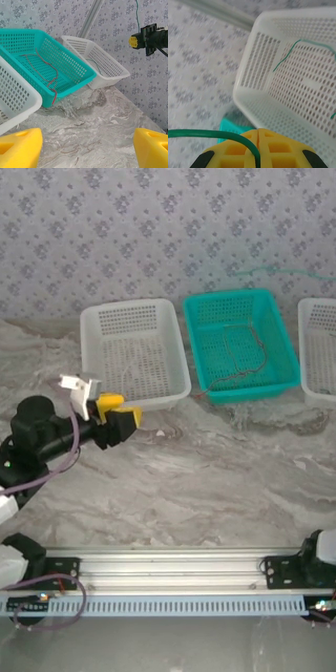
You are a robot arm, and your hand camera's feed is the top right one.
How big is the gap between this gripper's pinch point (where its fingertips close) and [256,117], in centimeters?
24.3

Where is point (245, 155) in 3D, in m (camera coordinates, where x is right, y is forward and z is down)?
(-0.003, 0.061, 0.032)

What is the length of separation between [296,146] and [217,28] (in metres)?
0.412

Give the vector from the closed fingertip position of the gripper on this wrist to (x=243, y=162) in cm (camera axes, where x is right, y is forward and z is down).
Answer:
(-0.8, -3.5, -0.2)

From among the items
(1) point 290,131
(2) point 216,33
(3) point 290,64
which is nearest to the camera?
(1) point 290,131

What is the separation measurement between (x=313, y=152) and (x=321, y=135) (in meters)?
0.273

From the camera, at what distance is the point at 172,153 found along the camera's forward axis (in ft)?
1.372

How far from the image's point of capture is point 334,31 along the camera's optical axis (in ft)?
0.818

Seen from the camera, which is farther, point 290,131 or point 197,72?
point 197,72

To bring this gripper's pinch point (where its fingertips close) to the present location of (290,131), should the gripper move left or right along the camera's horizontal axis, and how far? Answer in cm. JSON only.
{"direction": "right", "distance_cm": 8.2}

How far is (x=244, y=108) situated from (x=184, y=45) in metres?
0.233

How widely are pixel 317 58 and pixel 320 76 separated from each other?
0.046m

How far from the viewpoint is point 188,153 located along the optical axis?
0.449 metres

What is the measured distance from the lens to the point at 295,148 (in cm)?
6.4

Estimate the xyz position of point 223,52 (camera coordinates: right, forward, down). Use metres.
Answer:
(-0.091, 0.435, -0.100)

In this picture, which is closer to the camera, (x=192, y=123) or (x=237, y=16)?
(x=237, y=16)

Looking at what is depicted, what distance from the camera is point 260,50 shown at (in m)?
0.402

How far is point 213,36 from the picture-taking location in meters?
0.407

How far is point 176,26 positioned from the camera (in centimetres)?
34.8

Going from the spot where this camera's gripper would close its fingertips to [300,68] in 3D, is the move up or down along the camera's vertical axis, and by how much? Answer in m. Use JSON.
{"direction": "up", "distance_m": 0.076}

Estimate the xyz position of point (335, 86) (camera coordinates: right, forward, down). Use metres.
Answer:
(0.179, 0.284, 0.005)

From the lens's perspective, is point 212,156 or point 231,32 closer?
point 212,156

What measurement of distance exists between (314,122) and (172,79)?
377 millimetres

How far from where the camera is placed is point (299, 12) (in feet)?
0.853

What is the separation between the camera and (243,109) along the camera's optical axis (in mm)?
368

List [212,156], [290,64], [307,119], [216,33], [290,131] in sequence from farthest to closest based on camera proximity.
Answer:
[216,33] > [290,64] > [307,119] > [290,131] > [212,156]

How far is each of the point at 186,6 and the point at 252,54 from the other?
20.6 cm
